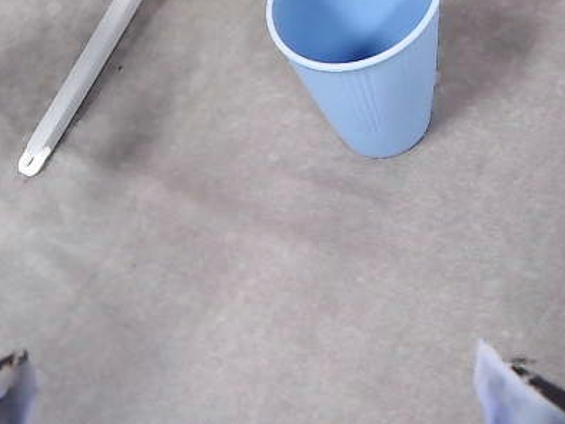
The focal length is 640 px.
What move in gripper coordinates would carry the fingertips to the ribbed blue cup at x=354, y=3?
5.2 cm right, 6.7 cm up, 26.5 cm forward
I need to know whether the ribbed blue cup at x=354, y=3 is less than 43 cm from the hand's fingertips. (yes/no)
Yes
